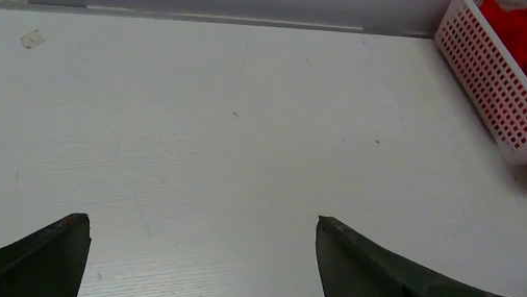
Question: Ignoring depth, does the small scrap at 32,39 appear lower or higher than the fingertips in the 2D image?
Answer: higher

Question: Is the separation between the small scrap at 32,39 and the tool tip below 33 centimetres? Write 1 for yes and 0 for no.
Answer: 0

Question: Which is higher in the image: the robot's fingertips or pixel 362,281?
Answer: the robot's fingertips

